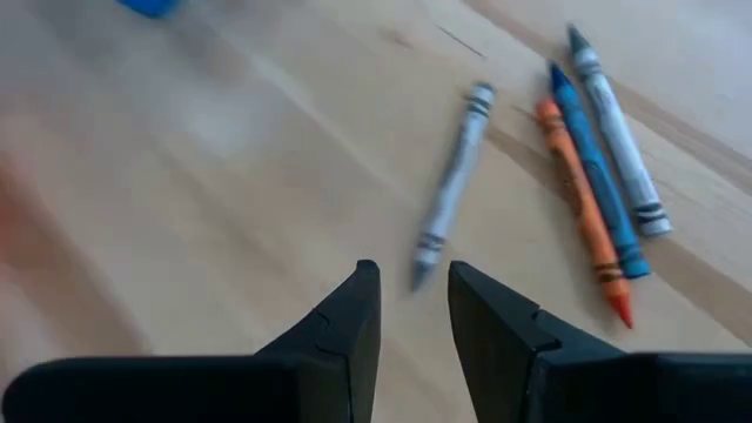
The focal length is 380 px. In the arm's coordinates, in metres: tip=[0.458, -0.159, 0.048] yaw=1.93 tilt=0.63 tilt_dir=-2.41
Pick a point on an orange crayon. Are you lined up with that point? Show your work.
Orange crayon: at (578, 192)
Spot straight below the gripper: (440, 283)
Error right in the picture ~ 0.055 m
Error up in the picture ~ 0.035 m
Picture right, in the arm's axes = (cos(yaw), sin(yaw)) = (cos(1.93), sin(1.93)) = (-0.352, 0.936)
Picture up, in the arm's axes = (-sin(yaw), cos(yaw)) = (-0.936, -0.352)
Move = error right * picture right + error up * picture up = 0.055 * (-0.352, 0.936) + 0.035 * (-0.936, -0.352) = (-0.052, 0.039) m
New position = tip + move = (0.458, -0.159) + (-0.052, 0.039) = (0.406, -0.120) m
Length of the move = sqrt((-0.052)**2 + 0.039**2) = 0.065 m
Lined up (within 0.02 m)? 0.065 >= 0.02, so no
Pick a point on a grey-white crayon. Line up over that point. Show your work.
Grey-white crayon: at (643, 200)
Spot straight below the gripper: (440, 283)
Error right in the picture ~ 0.076 m
Error up in the picture ~ 0.030 m
Picture right, in the arm's axes = (cos(yaw), sin(yaw)) = (cos(1.93), sin(1.93)) = (-0.352, 0.936)
Picture up, in the arm's axes = (-sin(yaw), cos(yaw)) = (-0.936, -0.352)
Move = error right * picture right + error up * picture up = 0.076 * (-0.352, 0.936) + 0.030 * (-0.936, -0.352) = (-0.055, 0.061) m
New position = tip + move = (0.458, -0.159) + (-0.055, 0.061) = (0.403, -0.098) m
Length of the move = sqrt((-0.055)**2 + 0.061**2) = 0.082 m
Lined up before moving (within 0.02 m)? 0.082 >= 0.02, so no
